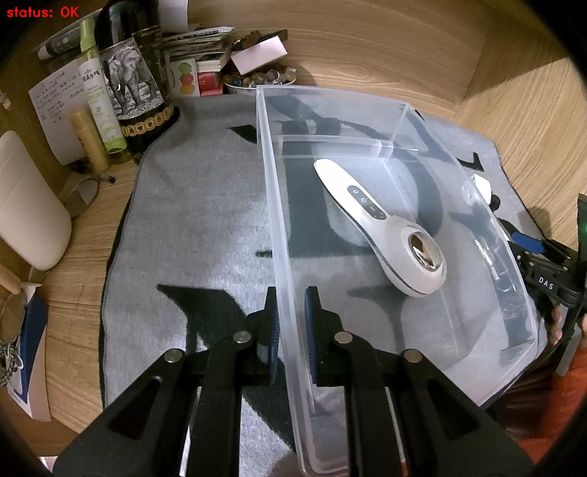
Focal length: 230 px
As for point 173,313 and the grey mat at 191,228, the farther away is the grey mat at 191,228.
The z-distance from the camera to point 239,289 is 6.0in.
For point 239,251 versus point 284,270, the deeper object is point 239,251.
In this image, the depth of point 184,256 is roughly 6.3in.
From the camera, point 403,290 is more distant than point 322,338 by 2.4in.
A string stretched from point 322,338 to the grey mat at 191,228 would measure 5.6in.
